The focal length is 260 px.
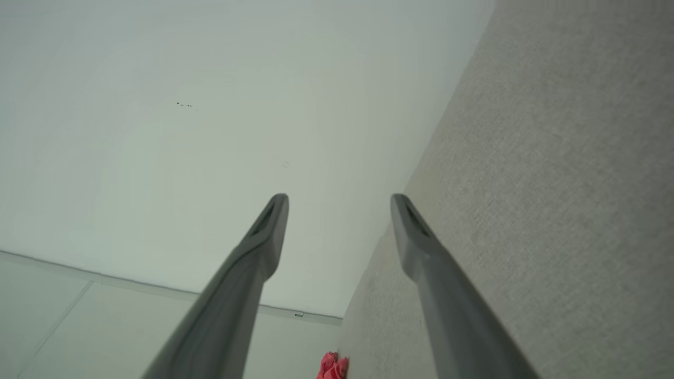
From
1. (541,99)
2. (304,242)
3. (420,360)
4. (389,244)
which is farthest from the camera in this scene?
(304,242)

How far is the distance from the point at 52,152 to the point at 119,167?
8.00 inches

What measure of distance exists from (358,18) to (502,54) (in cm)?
30.1

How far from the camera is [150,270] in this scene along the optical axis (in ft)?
3.158

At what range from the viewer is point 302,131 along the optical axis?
0.605m

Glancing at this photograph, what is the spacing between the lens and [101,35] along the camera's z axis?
0.515 m

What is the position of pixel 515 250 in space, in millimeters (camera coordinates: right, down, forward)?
(135, 48, 188)

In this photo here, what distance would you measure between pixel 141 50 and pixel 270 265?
671 mm

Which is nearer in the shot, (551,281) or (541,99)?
(551,281)

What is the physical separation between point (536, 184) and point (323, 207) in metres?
0.577

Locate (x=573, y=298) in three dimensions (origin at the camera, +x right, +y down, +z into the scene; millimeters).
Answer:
(139, 65, 143)

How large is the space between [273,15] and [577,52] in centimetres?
48.0

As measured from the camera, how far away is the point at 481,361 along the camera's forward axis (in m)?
0.051

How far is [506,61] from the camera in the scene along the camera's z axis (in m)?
0.253

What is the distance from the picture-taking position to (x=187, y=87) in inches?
22.35

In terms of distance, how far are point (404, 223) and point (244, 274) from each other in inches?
2.09

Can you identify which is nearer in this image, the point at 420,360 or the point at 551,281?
the point at 551,281

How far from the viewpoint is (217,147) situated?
647 millimetres

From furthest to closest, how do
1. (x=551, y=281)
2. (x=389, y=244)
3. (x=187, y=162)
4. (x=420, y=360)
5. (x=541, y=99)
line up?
(x=187, y=162) → (x=389, y=244) → (x=420, y=360) → (x=541, y=99) → (x=551, y=281)

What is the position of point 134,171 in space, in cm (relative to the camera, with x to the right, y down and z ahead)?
(-56.6, -4.1, 70.8)

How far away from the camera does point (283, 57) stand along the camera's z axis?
0.520m

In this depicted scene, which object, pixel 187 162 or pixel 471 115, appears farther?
pixel 187 162

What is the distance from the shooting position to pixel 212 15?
19.19 inches
